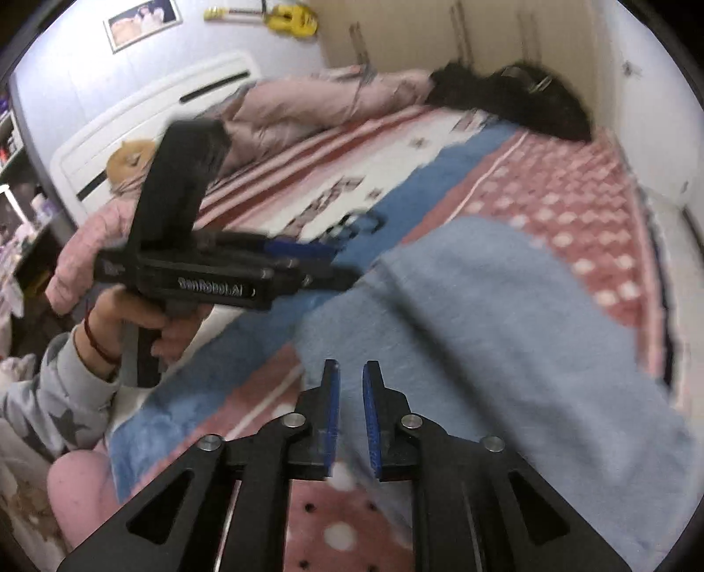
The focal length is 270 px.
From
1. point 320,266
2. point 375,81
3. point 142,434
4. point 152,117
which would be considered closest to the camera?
point 320,266

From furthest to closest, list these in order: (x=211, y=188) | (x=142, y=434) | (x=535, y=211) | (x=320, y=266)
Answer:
(x=211, y=188) → (x=535, y=211) → (x=142, y=434) → (x=320, y=266)

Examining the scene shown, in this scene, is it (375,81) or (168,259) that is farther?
(375,81)

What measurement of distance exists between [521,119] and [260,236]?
71.5cm

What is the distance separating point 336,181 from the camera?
43.5cm

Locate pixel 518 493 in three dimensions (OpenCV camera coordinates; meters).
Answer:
(0.045, 0.050, 0.045)

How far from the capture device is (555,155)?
36.0 cm

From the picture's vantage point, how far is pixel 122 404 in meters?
0.219

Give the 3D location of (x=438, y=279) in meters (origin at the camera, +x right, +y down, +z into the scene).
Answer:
(0.056, -0.012, 0.156)

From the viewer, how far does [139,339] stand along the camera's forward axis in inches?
6.08

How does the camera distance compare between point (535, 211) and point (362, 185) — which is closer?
point (535, 211)

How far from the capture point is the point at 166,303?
0.149 m

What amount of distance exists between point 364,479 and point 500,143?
1.983 feet

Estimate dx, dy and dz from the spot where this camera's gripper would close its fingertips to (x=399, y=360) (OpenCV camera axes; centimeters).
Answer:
(2.9, -0.3, 1.6)

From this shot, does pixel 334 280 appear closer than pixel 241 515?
No

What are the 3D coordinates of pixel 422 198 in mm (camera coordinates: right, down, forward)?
(101, -134, 332)

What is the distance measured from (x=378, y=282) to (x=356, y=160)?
40.5cm

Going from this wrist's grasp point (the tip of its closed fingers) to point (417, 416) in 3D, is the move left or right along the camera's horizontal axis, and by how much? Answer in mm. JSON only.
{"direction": "right", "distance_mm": 21}

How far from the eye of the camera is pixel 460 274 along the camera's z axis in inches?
6.08

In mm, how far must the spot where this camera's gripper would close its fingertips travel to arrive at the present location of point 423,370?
41

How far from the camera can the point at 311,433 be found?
73 mm

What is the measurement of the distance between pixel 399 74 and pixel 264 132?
0.564m

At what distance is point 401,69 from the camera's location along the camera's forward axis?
140.6cm

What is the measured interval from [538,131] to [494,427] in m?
0.712

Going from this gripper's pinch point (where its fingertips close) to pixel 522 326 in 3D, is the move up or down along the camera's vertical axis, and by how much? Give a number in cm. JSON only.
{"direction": "up", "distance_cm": 2.2}

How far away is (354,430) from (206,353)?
176 millimetres

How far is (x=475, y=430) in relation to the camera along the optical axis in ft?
0.371
